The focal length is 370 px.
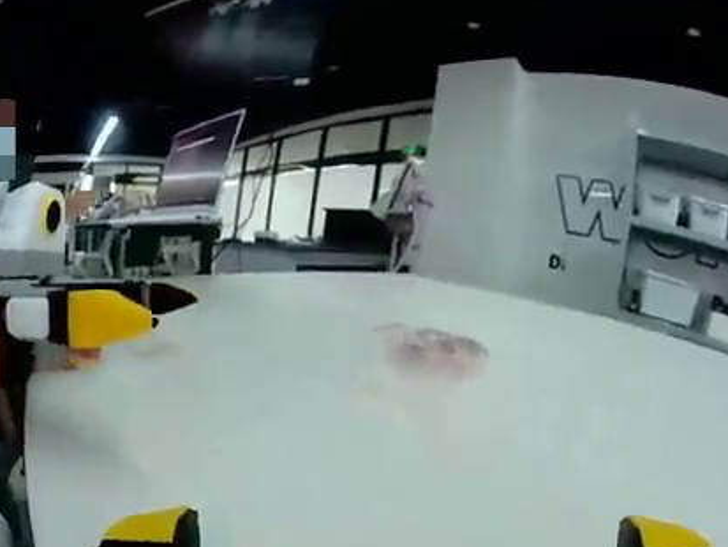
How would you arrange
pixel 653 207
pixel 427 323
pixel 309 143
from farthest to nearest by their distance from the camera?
pixel 309 143 → pixel 653 207 → pixel 427 323

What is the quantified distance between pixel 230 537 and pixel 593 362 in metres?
0.437

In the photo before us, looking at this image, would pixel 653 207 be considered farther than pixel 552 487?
Yes

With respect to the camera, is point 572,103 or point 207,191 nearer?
point 207,191

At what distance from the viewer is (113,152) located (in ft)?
13.740

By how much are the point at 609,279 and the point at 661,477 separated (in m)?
2.669

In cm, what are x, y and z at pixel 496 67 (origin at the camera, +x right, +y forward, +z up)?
(110.6, 283.0, 190.7)

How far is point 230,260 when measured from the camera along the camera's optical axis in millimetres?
2772

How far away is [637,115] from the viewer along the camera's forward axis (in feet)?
7.104

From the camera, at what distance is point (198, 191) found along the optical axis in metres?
0.784

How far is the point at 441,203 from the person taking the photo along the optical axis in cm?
303.1

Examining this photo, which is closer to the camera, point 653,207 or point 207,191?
point 207,191

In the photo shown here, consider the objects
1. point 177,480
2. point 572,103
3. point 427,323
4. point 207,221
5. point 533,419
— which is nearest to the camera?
point 177,480

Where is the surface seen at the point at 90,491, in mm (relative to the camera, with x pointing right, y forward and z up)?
(-115, 101, -79)

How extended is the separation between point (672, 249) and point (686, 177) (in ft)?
1.945

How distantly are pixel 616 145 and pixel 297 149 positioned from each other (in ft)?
12.119

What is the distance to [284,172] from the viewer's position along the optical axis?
15.607ft

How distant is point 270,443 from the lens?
165mm

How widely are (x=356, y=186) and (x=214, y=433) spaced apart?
4.086 meters

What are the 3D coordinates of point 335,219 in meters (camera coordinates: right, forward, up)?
(-0.261, 3.414, 0.501)

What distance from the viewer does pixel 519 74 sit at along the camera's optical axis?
2724mm

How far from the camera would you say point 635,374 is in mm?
346

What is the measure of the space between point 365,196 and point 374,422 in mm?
3944
